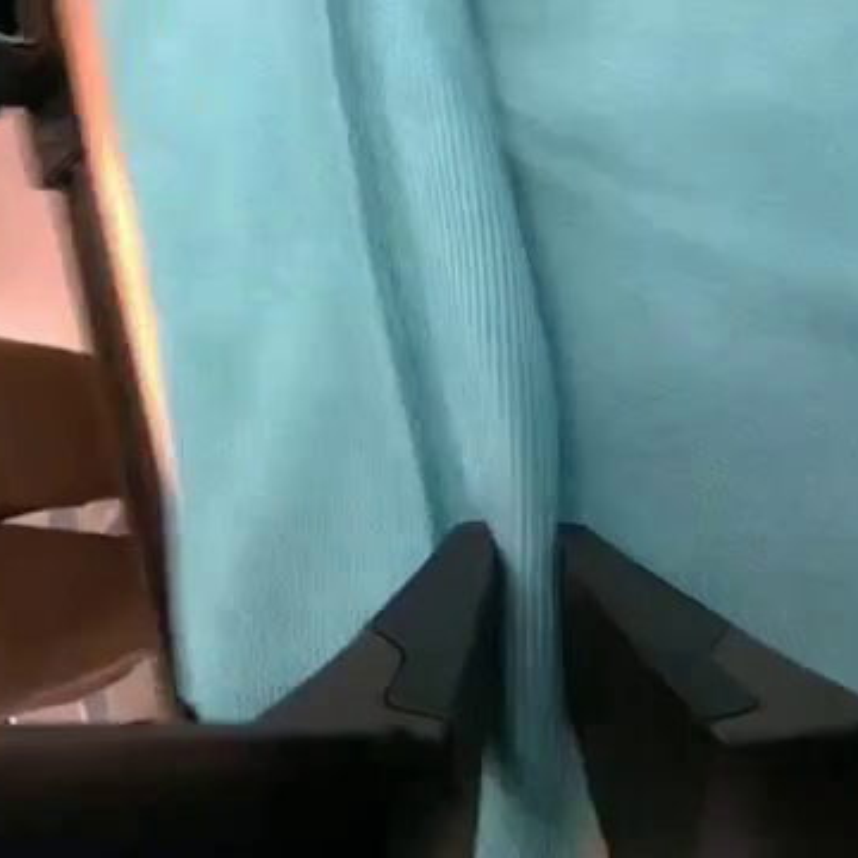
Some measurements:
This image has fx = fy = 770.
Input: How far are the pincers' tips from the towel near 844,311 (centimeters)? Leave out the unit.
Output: 5.2
